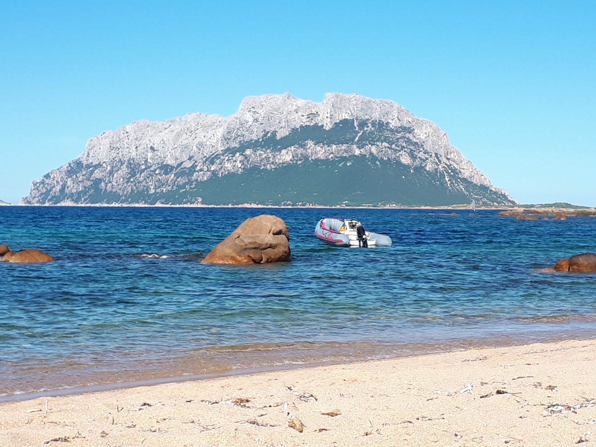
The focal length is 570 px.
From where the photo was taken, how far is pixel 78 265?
2892 centimetres

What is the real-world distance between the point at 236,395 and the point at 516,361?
17.4 feet

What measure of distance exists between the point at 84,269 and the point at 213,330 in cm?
1546

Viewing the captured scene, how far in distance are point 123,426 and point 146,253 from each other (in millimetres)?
30575

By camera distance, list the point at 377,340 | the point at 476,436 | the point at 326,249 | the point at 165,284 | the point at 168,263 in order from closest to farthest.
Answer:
the point at 476,436, the point at 377,340, the point at 165,284, the point at 168,263, the point at 326,249

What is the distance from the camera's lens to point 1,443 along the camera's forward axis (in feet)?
20.7

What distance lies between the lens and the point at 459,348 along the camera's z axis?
40.8ft

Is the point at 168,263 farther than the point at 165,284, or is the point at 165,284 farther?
the point at 168,263

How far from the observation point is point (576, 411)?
7.21 meters

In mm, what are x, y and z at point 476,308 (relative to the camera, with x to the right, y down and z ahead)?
(5684, 2691, 18141)

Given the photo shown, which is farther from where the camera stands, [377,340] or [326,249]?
[326,249]

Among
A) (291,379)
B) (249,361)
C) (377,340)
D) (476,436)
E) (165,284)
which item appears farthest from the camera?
(165,284)

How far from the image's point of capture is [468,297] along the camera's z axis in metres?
20.2

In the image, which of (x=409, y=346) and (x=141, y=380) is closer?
(x=141, y=380)

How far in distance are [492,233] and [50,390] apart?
64314 mm

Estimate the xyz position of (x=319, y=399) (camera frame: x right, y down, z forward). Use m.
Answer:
(0.30, 2.51, 8.13)

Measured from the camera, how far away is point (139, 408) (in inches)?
303

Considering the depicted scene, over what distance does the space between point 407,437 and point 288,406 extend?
1.91 metres

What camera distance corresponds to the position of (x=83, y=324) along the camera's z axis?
14.5 metres

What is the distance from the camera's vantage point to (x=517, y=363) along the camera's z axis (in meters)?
10.2

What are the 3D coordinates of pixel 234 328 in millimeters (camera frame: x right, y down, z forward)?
(-1603, 2663, 14508)

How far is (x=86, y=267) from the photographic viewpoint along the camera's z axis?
2806 centimetres

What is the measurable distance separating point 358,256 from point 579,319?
21.9 meters
